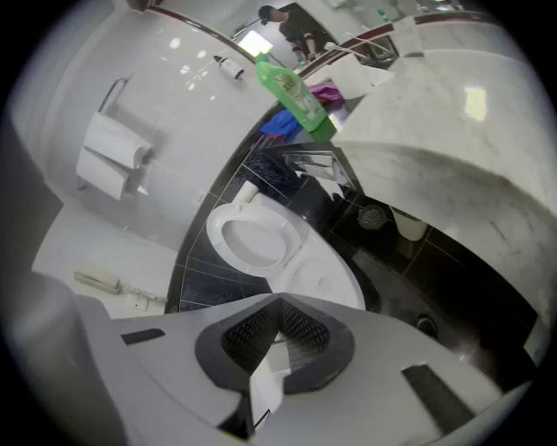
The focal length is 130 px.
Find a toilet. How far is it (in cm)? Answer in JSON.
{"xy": [258, 236], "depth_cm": 64.2}
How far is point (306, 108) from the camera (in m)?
0.25
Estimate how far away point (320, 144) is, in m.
0.28
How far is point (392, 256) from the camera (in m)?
0.64
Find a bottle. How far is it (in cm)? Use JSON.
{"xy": [305, 103], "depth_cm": 24.6}
